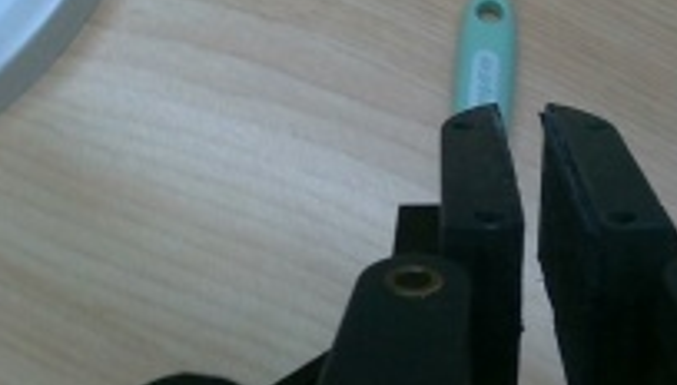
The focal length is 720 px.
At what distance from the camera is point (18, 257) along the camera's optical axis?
0.195m

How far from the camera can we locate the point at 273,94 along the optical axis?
19.7 centimetres

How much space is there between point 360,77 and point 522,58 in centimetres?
4.5

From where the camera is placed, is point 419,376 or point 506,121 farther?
point 506,121

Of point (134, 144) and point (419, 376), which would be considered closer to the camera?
point (419, 376)

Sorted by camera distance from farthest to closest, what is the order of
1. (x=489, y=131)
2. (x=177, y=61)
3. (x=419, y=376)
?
(x=177, y=61)
(x=489, y=131)
(x=419, y=376)

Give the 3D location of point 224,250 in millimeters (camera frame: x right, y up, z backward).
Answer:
(-27, -14, -189)

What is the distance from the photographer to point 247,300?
0.185 m

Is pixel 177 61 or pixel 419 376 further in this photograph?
pixel 177 61

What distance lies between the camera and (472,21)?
0.191 meters

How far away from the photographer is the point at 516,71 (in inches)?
7.47

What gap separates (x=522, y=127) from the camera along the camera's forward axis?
186 mm

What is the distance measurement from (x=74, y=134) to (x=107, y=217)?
0.083ft

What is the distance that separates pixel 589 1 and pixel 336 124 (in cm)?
7.9

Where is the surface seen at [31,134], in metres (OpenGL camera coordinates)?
(-0.079, 0.016, -0.203)

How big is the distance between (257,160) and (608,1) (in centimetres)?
10.7

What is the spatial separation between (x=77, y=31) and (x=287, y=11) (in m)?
0.057

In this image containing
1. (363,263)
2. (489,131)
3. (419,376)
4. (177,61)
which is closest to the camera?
(419,376)

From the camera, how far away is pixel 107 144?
0.656 ft

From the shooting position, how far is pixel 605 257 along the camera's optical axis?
0.072 metres

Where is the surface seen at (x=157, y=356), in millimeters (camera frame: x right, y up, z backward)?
(-41, -38, -184)

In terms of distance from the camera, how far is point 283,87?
19.8cm

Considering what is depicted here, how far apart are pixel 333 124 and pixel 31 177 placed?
3.07 inches
